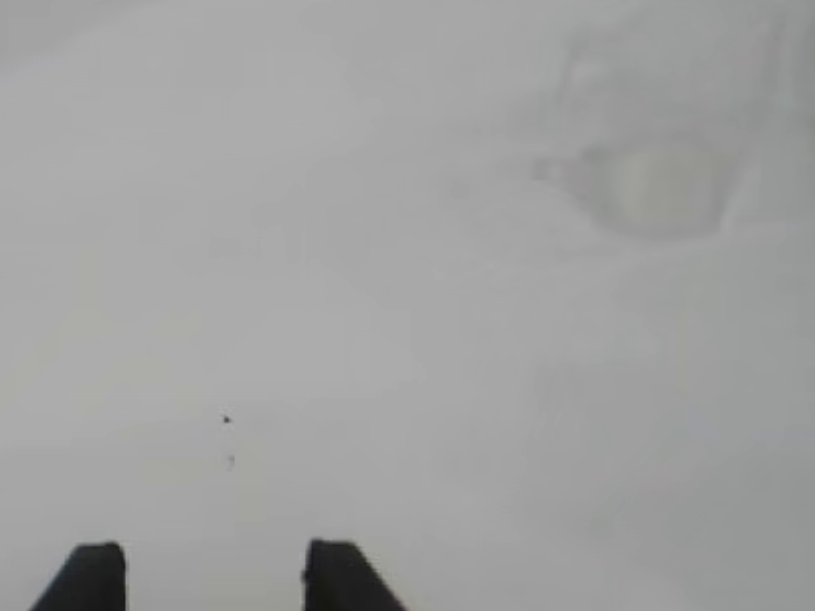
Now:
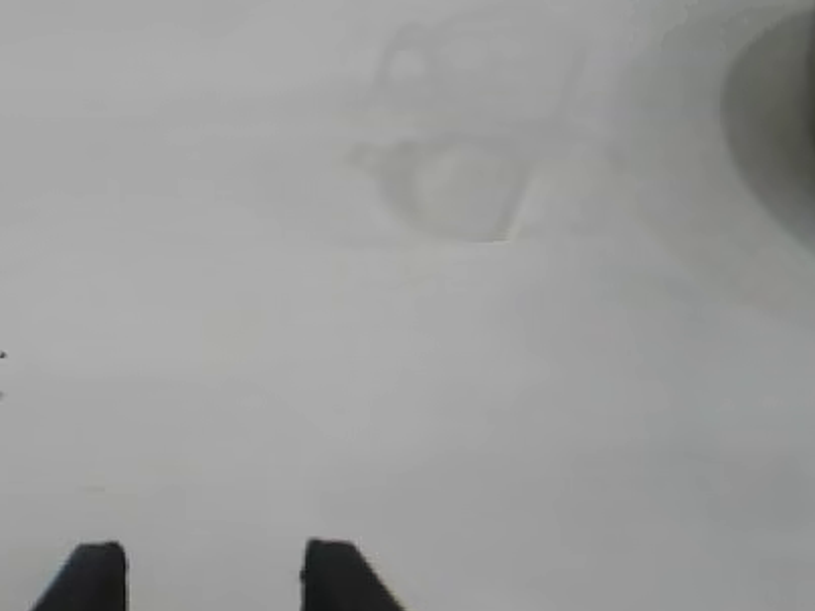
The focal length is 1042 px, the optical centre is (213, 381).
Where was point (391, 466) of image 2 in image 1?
[642, 485]
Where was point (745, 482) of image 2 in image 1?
out of view
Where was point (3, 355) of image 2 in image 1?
[223, 423]
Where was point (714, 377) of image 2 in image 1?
out of view
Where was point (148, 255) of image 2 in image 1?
[347, 305]
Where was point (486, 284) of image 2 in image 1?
[705, 283]
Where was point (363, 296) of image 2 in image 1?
[575, 314]
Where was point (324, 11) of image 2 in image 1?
[475, 34]
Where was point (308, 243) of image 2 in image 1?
[507, 269]
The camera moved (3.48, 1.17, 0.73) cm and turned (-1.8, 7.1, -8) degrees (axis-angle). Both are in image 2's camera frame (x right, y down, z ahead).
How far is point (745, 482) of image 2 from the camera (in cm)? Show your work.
Same point in image 1: out of view, so can't triangulate
Depth by eye ≈ 38.0 cm
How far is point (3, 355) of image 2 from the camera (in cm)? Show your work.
Same point in image 1: (223, 423)
Lens distortion: small
Corrected for the turn = (223, 423) rotated by (1.8, -7.1, 8) degrees = (90, 382)
Parallax in x = 90 − 3 = 87 px
Pixels from centre = 90 − 213 = -123 px
Depth = (focal length × move right − pixels from centre × move ahead) / parallax = (1042 × 3.48 − (-123) × 0.73) / 87 = (3626.16 − (-89.79)) / 87 = 3715.95 / 87 = 42.7 cm
